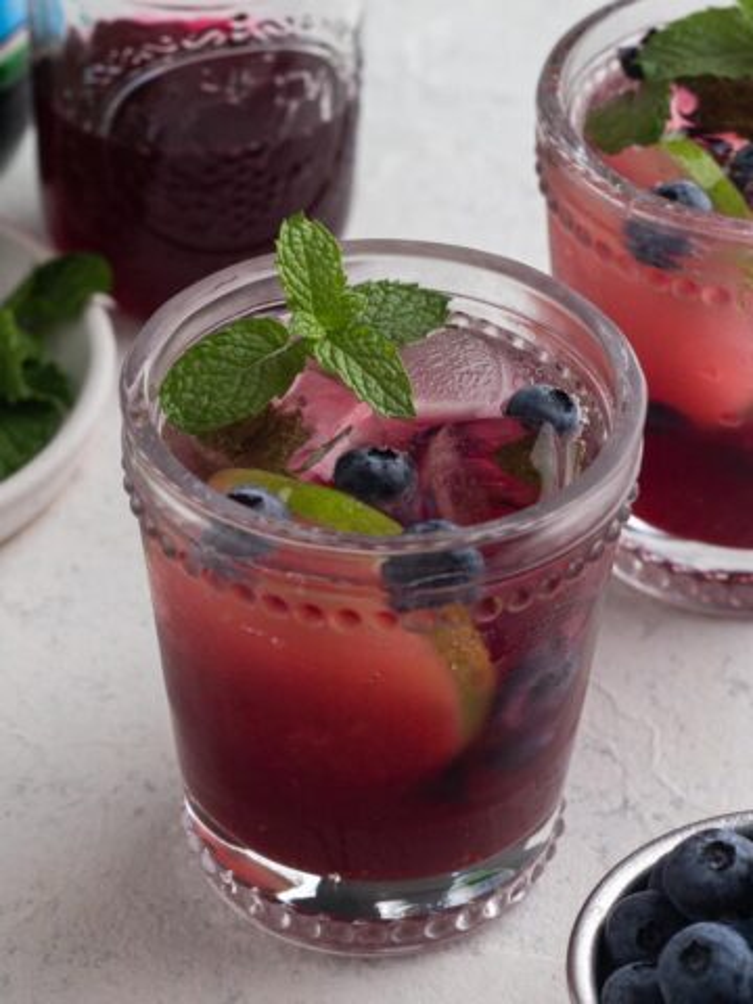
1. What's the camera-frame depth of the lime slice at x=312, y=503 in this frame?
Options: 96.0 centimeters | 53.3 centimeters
53.3 centimeters
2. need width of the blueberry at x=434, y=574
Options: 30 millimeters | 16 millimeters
16 millimeters
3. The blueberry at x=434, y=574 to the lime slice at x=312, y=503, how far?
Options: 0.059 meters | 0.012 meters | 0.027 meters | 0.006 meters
0.027 meters
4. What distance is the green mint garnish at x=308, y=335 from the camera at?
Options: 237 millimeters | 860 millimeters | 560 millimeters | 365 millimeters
560 millimeters
